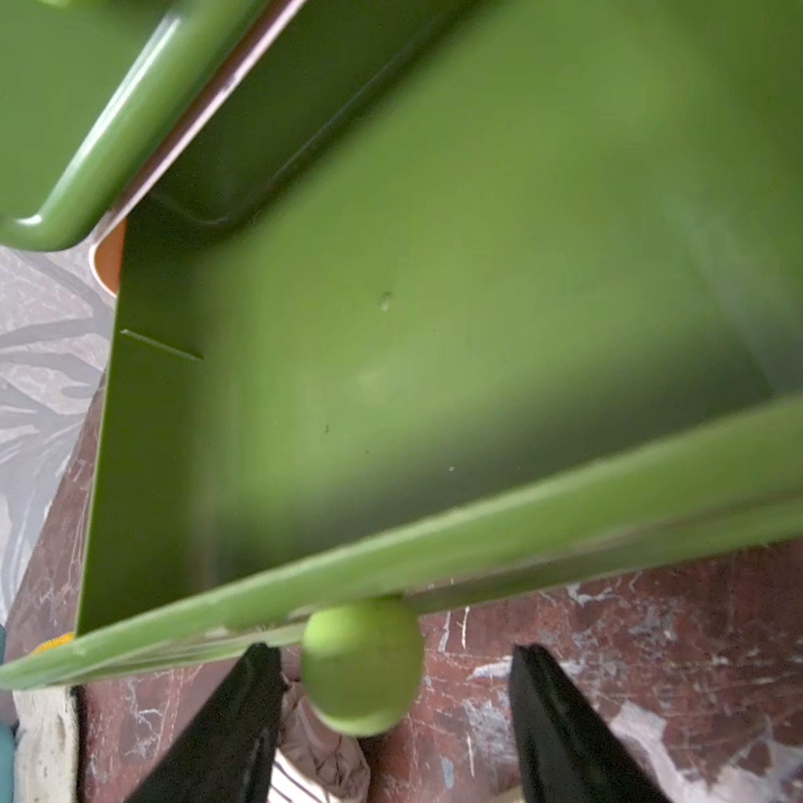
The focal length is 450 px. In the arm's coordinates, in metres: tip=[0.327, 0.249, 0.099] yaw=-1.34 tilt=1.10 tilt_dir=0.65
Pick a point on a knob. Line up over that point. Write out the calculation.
Knob: at (362, 666)
Going straight down, the gripper lands at: (395, 662)
Offset right in the image ≈ 0.006 m (as if seen from straight overhead; perspective puts the point's pixel left of the landing spot)
Offset up in the image ≈ 0.000 m
Image right, in the arm's axes = (cos(yaw), sin(yaw)) = (cos(-1.34), sin(-1.34)) = (0.229, -0.973)
Image up, in the arm's axes = (-sin(yaw), cos(yaw)) = (0.973, 0.229)
Move = offset right × image right + offset up × image up = 0.006 × (0.229, -0.973) + 0.000 × (0.973, 0.229) = (0.001, -0.006) m
New position = tip + move = (0.327, 0.249) + (0.001, -0.006) = (0.328, 0.243) m
Length of the move = √(0.001² + (-0.006)²) = 0.006 m
Lined up before moving (within 0.02 m)? 0.006 < 0.02, so yes
